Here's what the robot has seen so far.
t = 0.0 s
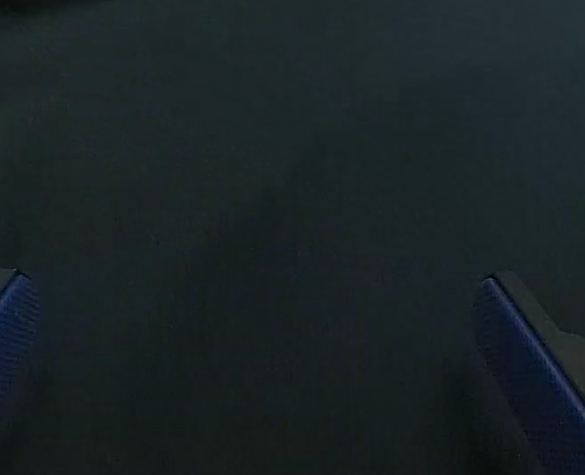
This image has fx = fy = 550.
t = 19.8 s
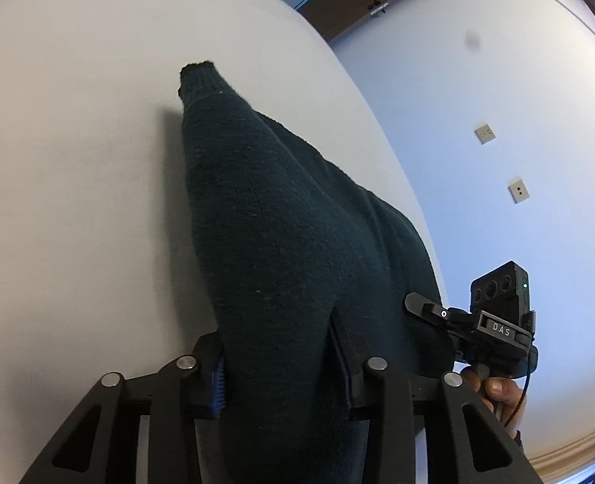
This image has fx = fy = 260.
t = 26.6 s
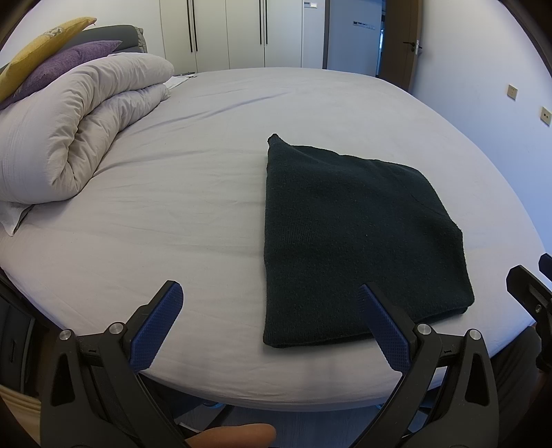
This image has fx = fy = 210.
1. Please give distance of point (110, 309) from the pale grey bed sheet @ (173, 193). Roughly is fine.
about 143mm
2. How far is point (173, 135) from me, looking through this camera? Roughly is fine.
about 345mm
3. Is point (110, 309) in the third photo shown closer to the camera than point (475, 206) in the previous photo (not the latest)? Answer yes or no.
yes
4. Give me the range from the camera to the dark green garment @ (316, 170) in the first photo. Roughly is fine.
about 175mm
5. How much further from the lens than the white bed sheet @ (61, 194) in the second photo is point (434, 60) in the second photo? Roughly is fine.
about 1152mm
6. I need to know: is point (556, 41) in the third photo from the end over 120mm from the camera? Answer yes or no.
yes
